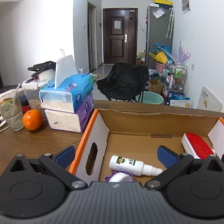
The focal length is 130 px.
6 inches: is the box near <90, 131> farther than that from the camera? yes
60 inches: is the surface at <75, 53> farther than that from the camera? yes
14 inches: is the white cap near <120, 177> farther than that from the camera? no
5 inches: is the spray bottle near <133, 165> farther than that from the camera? yes
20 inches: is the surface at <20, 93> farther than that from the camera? no
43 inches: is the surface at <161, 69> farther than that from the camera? yes
